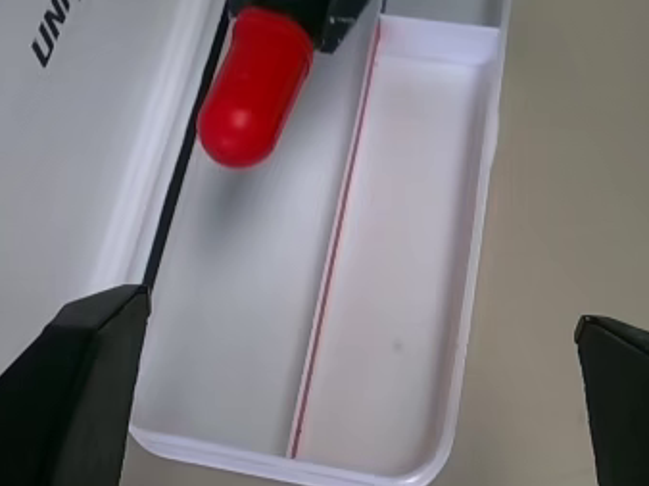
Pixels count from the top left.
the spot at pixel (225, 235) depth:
216 mm
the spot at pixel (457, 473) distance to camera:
185 mm
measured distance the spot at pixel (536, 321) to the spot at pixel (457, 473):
47 mm
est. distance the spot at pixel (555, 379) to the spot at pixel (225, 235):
98 mm
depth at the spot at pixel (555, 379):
195 mm
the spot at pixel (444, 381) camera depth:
194 mm
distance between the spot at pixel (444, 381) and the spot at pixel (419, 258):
35 mm
